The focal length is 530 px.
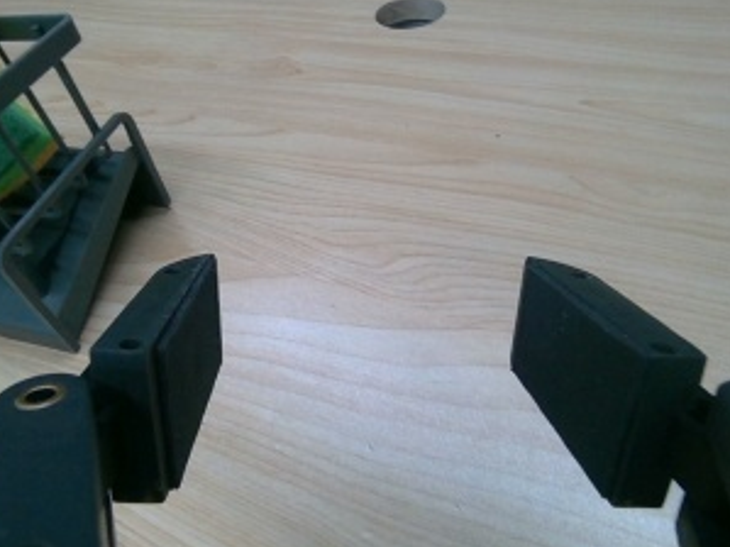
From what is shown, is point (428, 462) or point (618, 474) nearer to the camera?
point (618, 474)

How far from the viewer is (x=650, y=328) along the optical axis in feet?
0.258

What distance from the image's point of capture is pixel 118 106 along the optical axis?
1.142ft

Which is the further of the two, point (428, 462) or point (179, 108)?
point (179, 108)

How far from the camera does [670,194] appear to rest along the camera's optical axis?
0.248 m

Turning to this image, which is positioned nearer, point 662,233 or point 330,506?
point 330,506

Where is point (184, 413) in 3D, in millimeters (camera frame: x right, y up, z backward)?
(-27, -21, -78)

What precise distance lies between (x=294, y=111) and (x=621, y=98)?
182 millimetres

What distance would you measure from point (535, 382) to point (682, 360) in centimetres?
2.9

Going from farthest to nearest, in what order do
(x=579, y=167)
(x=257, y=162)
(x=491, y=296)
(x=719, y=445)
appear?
(x=257, y=162) → (x=579, y=167) → (x=491, y=296) → (x=719, y=445)

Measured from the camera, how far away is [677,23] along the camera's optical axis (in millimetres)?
336

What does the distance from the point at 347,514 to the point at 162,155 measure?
230 mm

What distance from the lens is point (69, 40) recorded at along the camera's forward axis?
0.196 metres

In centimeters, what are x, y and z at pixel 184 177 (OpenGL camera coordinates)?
(-10.2, 5.4, -29.1)

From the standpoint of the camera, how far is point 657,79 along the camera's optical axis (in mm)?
302

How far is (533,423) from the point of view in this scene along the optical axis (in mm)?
187

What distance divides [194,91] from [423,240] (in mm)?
206

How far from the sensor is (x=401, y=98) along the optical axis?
1.039 ft

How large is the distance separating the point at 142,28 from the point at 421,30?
0.752 feet

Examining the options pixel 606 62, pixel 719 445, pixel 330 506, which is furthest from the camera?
pixel 606 62

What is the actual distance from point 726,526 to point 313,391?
0.150 m

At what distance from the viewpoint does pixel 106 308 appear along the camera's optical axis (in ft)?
0.774

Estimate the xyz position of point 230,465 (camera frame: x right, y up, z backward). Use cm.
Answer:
(-4.8, -6.9, -18.6)
